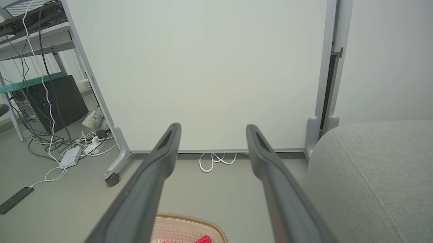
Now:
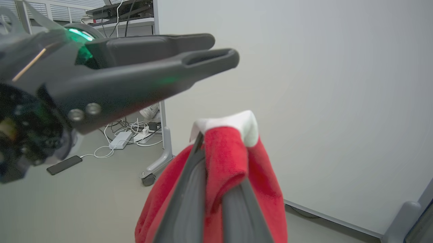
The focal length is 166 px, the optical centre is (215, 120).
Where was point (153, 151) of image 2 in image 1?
[109, 156]
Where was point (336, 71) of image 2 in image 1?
[235, 37]
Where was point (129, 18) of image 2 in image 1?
[40, 28]
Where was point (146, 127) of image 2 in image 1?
[94, 137]
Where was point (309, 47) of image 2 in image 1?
[210, 22]
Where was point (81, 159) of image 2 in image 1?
[32, 188]
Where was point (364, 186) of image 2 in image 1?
[280, 117]
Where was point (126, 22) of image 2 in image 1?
[37, 33]
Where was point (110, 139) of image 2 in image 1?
[58, 161]
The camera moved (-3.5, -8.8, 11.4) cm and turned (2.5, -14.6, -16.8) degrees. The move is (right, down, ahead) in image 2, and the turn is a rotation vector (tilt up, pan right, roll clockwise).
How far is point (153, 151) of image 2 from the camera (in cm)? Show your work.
In image 1: (109, 156)
Lens distortion: small
With the camera's turn undone = (109, 156) rotated by (-2.5, 14.6, 16.8) degrees = (154, 136)
Disparity in y = 136 - 151 = -15 px
Pixels from centre = 136 - 120 = 16 px
Depth = (focal length * move down - pixels from centre * move ahead) / disparity = (166 * (-8.8) - 16 * 11.4) / (-15) = (-1460.8 - 182.4) / (-15) = -1643.2 / (-15) = 109.5 cm
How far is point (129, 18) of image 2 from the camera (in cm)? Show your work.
In image 1: (40, 28)
Lens distortion: too large to triangulate
Depth: about 88.8 cm
